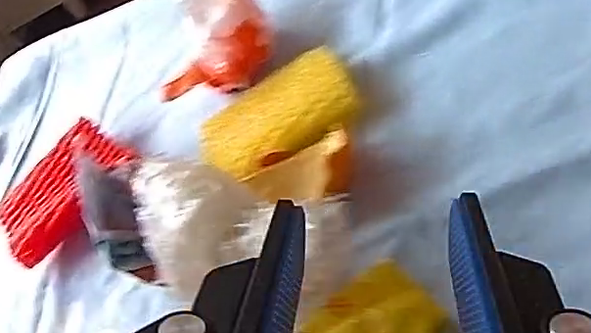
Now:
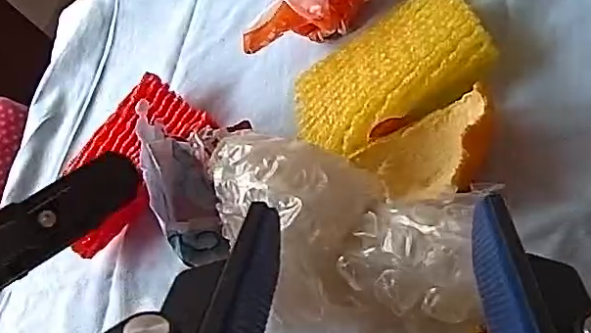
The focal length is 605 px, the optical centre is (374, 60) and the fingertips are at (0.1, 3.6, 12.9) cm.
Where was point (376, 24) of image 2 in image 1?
[269, 80]
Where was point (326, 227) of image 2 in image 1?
[215, 225]
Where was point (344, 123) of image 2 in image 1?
[240, 156]
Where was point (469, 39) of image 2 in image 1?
[337, 91]
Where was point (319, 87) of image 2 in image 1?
[222, 129]
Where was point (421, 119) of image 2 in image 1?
[298, 153]
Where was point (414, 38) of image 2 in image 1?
[296, 91]
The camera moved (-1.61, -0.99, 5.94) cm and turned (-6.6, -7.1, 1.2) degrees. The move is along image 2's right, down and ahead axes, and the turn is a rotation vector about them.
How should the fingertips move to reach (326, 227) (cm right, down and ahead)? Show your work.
In image 1: (215, 225)
Lens distortion: small
With the camera's turn undone = (215, 225) rotated by (6.6, 7.1, -1.2) degrees = (298, 151)
Disparity in y = 151 - 227 = -76 px
Pixels from centre = 151 - 60 = 91 px
Depth = (focal length × move down - pixels from centre × move ahead) / disparity = (605 × (-0.99) - 91 × 5.94) / (-76) = (-598.95 - 540.54) / (-76) = -1139.49 / (-76) = 15.0 cm
Right of the camera ≈ -1.2 cm
Down from the camera ≈ 4.3 cm
From the fingertips = (right, down, depth) - fingertips = (-1.2, 4.3, 15.0) - (0.1, 3.6, 12.9) = (-1.3, 0.7, 2.1) cm
If I closed now, would that point be between the fingertips? no
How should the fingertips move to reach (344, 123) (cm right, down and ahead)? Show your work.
In image 1: (240, 156)
Lens distortion: too large to triangulate
Estimated depth ≈ 21.5 cm
Right of the camera = (x - centre x) × depth / focal length = (344 - 374) × 21.5 / 605 = -1.1 cm
Down from the camera = (y - centre y) × depth / focal length = (123 - 60) × 21.5 / 605 = 2.2 cm
From the fingertips = (right, down, depth) - fingertips = (-1.1, 2.2, 21.5) - (0.1, 3.6, 12.9) = (-1.2, -1.4, 8.6) cm
If I closed now, would that point be between the fingertips? no
